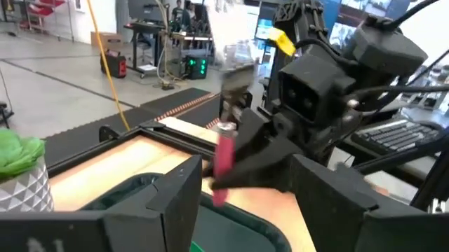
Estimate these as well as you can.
remaining gripper advance to the tray at pixel (233, 231) (m)	0.238
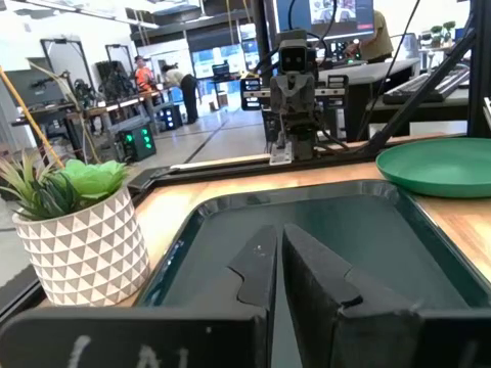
remaining gripper advance to the tray at pixel (360, 215) (m)	0.367
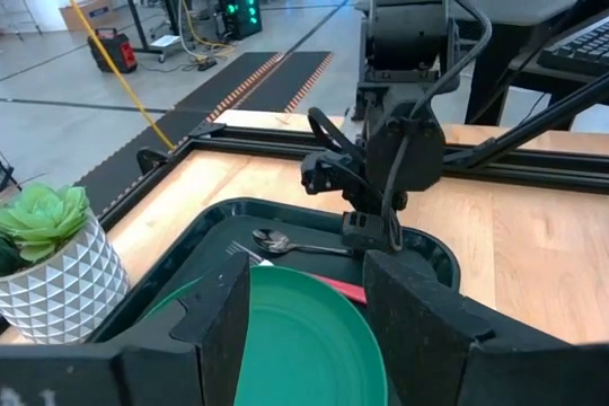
remaining gripper advance to the plate at pixel (311, 354) (m)	0.197
